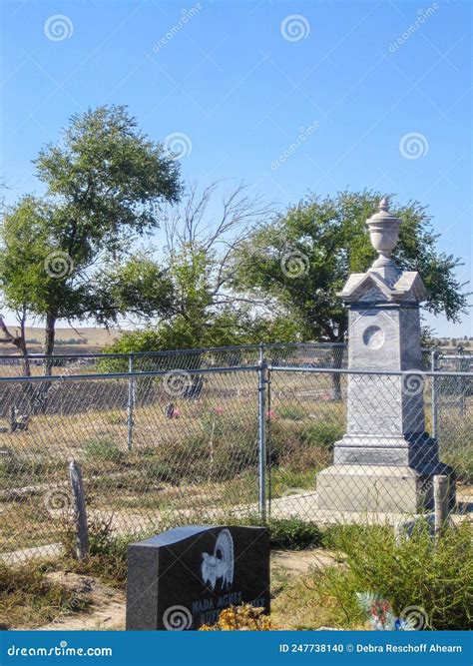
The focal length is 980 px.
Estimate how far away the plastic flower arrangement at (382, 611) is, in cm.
594.1
